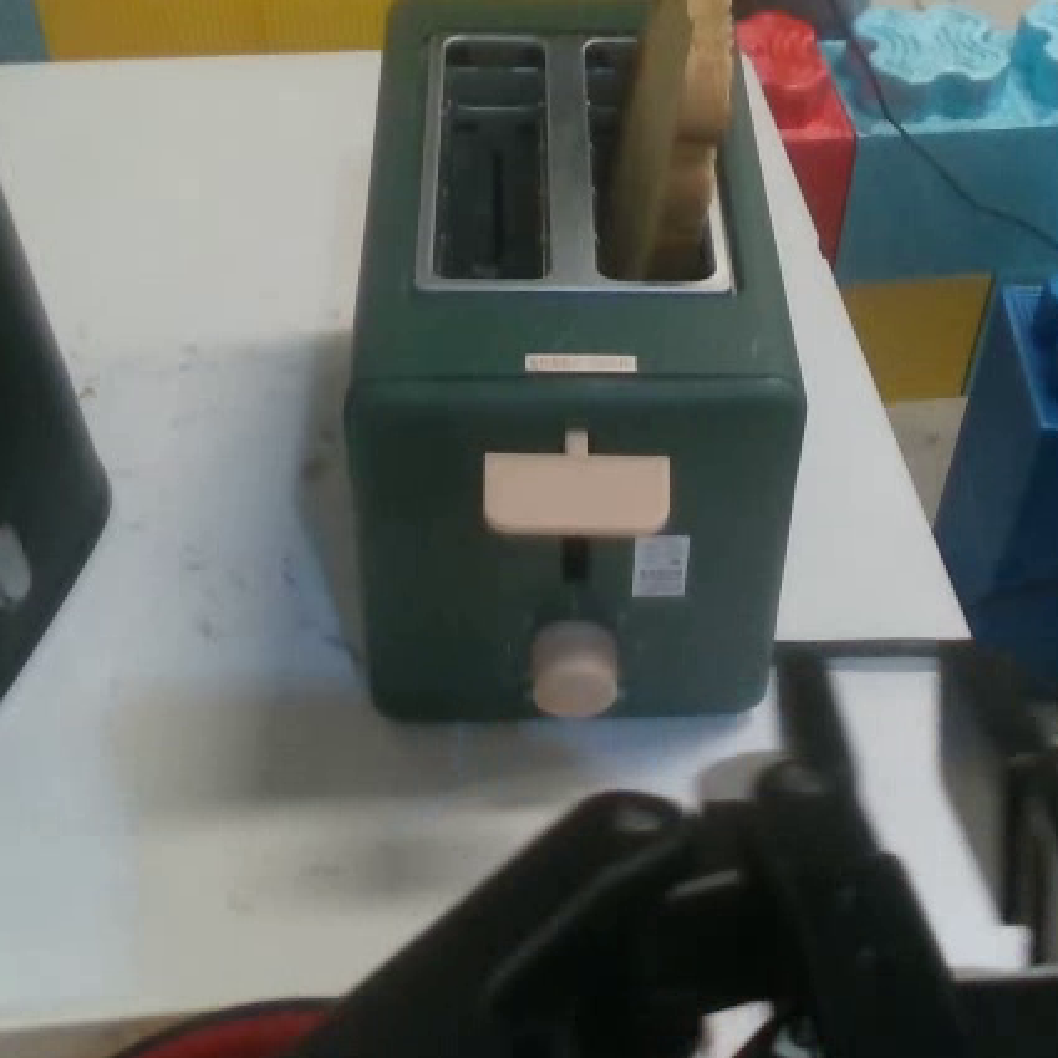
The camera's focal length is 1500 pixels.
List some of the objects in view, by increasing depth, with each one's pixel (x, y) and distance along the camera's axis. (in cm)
- red plastic block: [805, 103], 124.1 cm
- yellow plastic block: [919, 337], 141.5 cm

